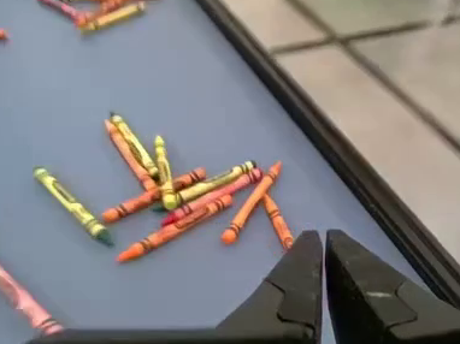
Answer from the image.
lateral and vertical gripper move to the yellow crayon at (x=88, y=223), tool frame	145 mm left, then 62 mm down
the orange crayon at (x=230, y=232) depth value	282 mm
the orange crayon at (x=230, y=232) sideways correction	48 mm left
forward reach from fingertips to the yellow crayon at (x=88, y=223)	149 mm
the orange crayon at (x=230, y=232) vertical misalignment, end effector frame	74 mm down
